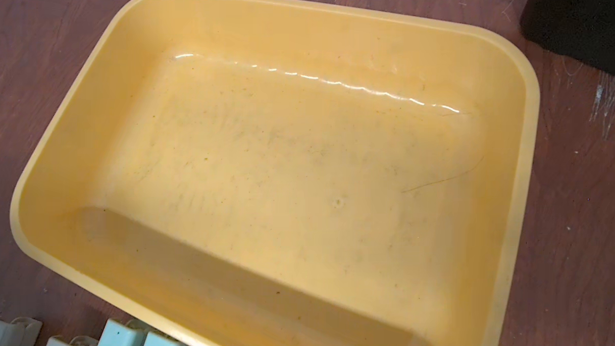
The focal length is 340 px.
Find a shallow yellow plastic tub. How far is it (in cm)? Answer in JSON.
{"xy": [273, 183], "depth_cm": 30.3}
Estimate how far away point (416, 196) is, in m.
0.277
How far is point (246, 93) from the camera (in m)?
0.339
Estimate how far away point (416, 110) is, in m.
0.302
